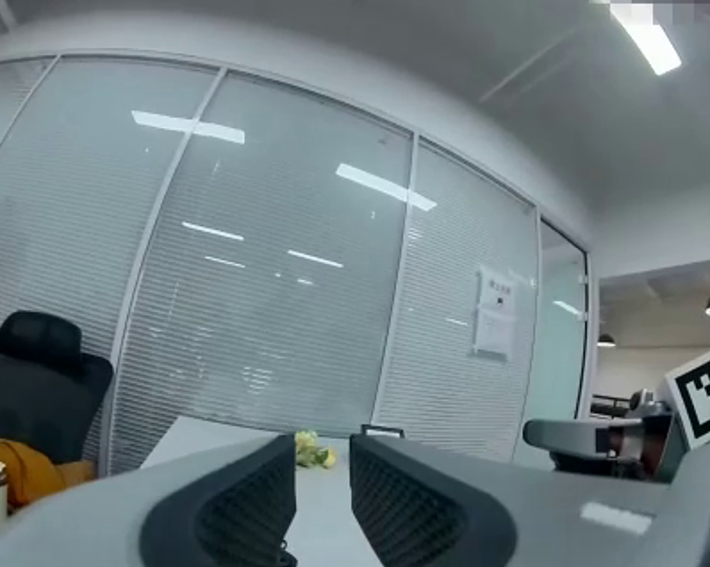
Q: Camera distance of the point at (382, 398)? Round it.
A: around 117 centimeters
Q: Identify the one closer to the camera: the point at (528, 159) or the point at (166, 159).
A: the point at (166, 159)
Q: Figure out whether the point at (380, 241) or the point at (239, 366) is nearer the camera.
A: the point at (239, 366)
